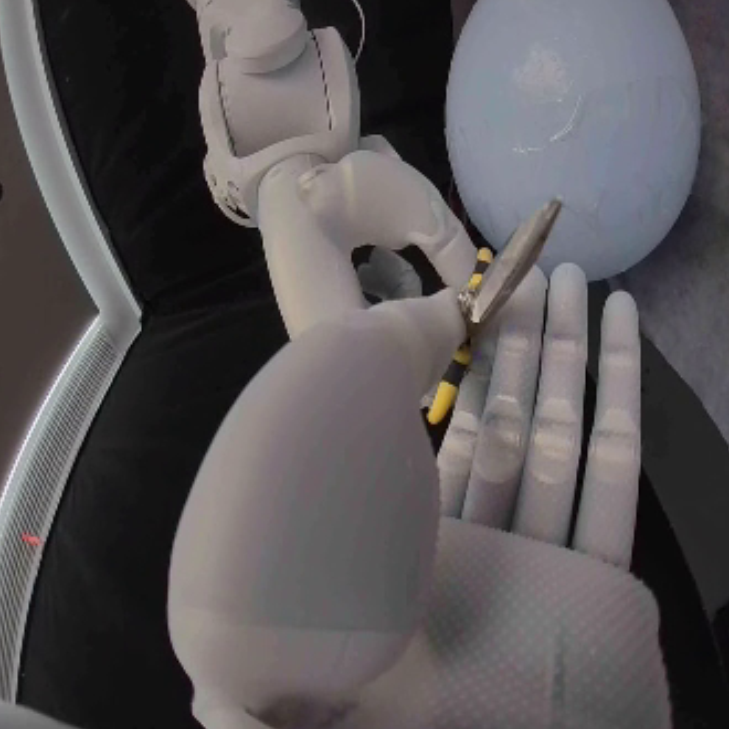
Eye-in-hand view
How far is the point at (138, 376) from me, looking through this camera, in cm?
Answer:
110.5
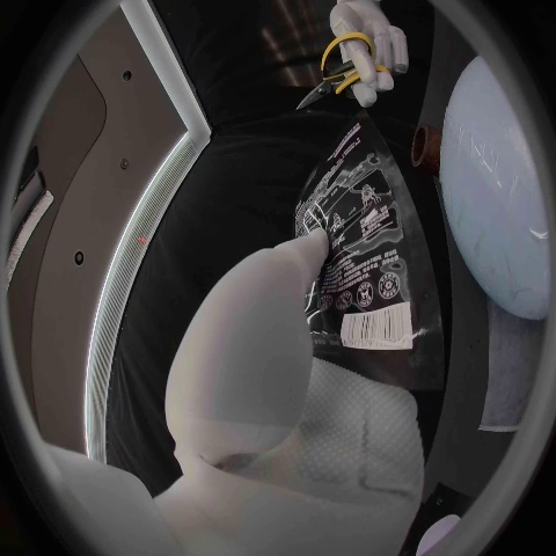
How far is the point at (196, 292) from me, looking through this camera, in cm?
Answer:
74.1
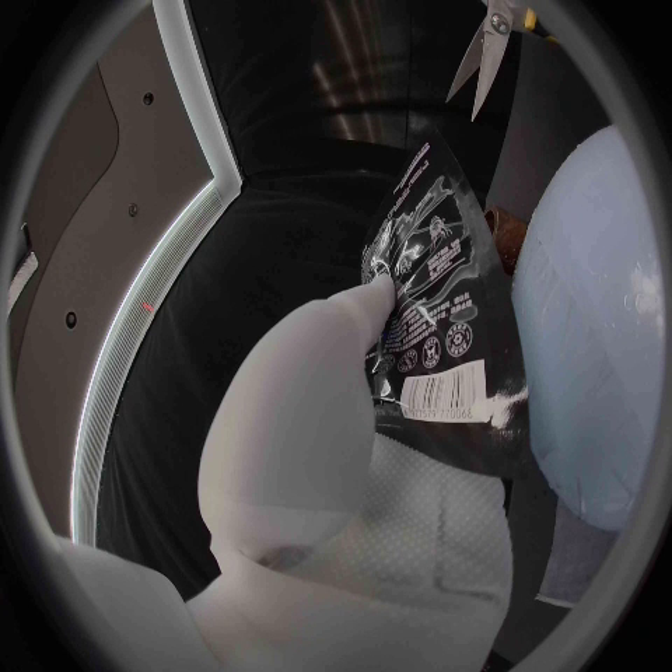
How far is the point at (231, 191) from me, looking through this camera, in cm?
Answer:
111.9
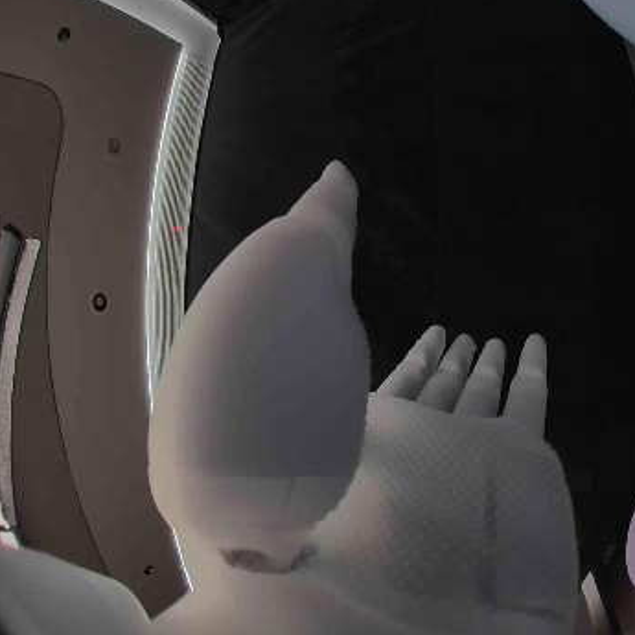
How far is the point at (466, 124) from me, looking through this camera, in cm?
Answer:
44.8
